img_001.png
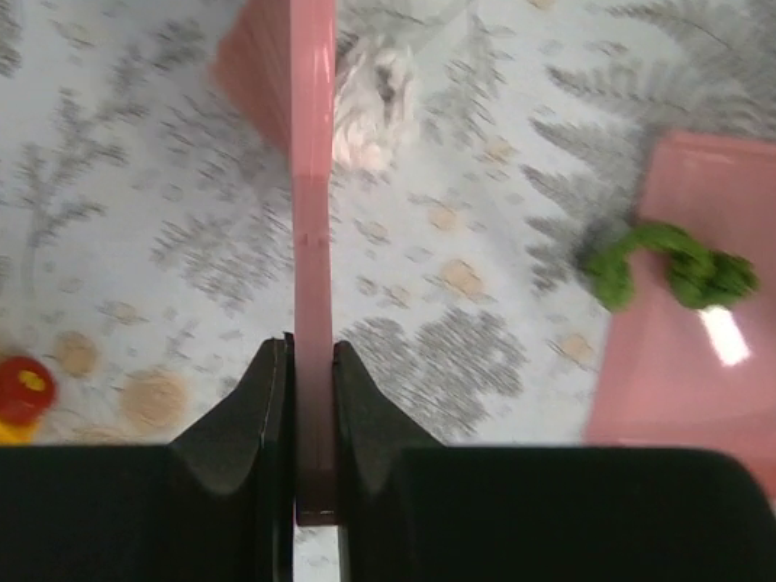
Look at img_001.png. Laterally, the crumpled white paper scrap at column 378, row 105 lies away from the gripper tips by 0.8 in to the right.
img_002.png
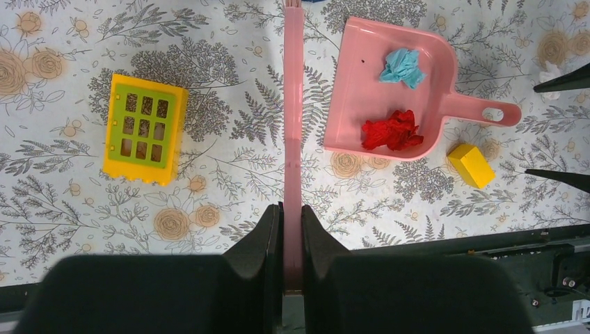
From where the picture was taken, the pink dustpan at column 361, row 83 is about 13.4 in away.
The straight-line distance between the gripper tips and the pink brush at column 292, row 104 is 2.1 in.
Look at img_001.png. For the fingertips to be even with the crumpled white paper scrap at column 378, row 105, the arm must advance 4.2 in.
